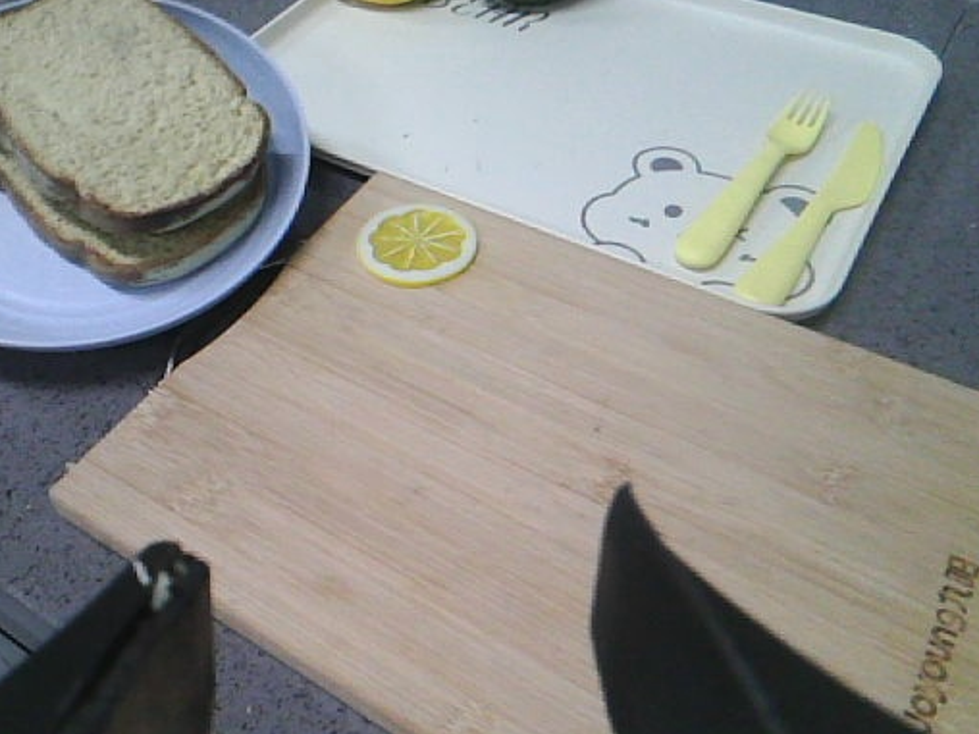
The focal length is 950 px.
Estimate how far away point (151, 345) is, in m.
0.449
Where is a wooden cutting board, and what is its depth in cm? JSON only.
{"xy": [390, 463], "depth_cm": 37.8}
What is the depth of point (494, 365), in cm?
41.1
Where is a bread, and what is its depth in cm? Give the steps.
Pixel: (133, 126)
Edges: (14, 180), (183, 28)
Apparent size = √((183 − 14)² + (180 − 28)²) = 227 px
True size ≈ 11.2 cm
Distance = focal length × true size ÷ apparent size = 950 × 11.2 ÷ 227 = 46.9 cm
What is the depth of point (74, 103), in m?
0.452
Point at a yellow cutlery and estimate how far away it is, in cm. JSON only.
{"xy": [771, 278], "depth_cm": 44.9}
